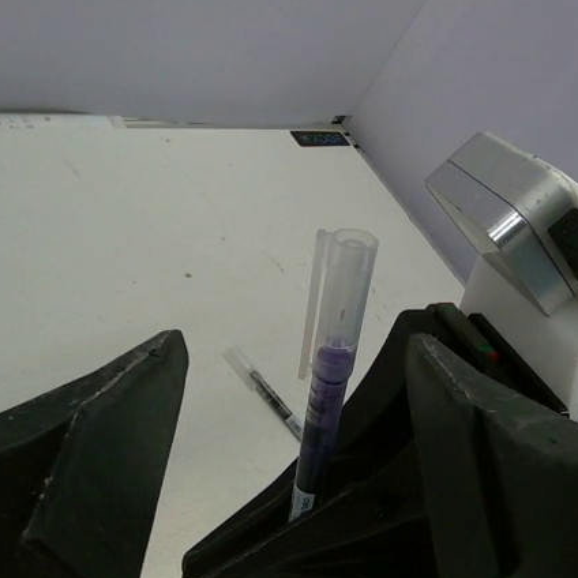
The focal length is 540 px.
Is the pen @ (345, 252) positioned to the left or right of the gripper in this frame?
Answer: right
